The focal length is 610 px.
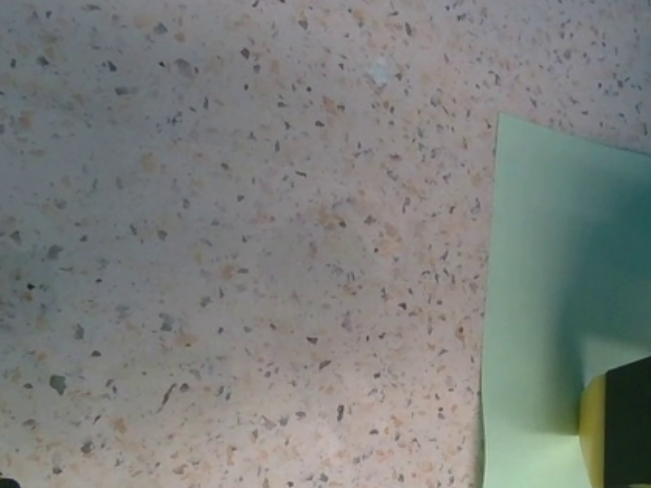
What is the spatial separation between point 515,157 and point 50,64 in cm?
14.0

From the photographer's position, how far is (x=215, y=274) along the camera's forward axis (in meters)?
0.148

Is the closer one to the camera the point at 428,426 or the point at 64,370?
the point at 64,370

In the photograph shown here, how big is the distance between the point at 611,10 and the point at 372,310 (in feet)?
0.498

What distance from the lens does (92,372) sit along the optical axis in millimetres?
132

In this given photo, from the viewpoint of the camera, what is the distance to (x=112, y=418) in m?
0.133

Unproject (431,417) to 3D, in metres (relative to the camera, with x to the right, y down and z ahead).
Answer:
(0.031, 0.052, 0.178)

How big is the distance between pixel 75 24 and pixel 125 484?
0.105 metres

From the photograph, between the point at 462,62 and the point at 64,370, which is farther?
the point at 462,62

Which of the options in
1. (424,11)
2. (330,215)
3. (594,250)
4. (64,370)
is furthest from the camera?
(594,250)

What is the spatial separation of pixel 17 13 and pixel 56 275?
57mm

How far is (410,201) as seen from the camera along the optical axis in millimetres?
180

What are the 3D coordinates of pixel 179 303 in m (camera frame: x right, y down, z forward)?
(-0.035, 0.014, 0.143)

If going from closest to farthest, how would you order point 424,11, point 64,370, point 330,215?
point 64,370, point 330,215, point 424,11

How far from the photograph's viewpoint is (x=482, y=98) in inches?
7.73

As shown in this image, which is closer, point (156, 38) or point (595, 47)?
point (156, 38)

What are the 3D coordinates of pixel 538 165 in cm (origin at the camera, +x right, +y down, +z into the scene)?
(7.1, -2.6, 20.7)

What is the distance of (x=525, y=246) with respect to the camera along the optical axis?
20.2cm

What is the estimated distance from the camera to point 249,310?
0.152 metres

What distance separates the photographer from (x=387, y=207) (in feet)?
0.575

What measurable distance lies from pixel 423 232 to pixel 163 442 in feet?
0.308

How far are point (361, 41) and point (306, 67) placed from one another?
0.020m

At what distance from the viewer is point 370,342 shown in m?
0.169
